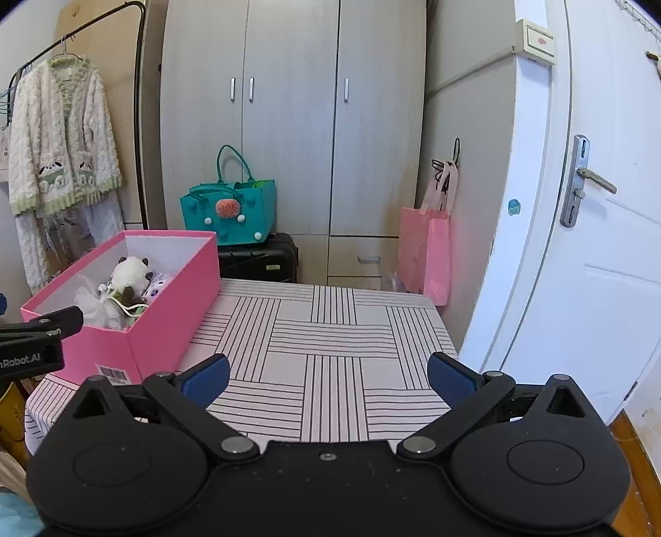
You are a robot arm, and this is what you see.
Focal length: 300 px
Between pixel column 304, row 313 and pixel column 121, row 124, the greater distance from the camera belongs to pixel column 121, row 124.
Measured from the camera, pixel column 117, row 374 is 27 cm away.
Of the striped table at column 331, row 331 and pixel column 341, row 92, the camera is closer to the striped table at column 331, row 331.
From the camera's viewpoint, the farther of pixel column 415, row 359 and pixel column 545, row 392 is pixel column 415, row 359.
The range from the camera to pixel column 380, row 326 is 48 cm.
The Euclidean distance from pixel column 341, row 92 to the striped table at column 331, row 331 measures 97 cm.
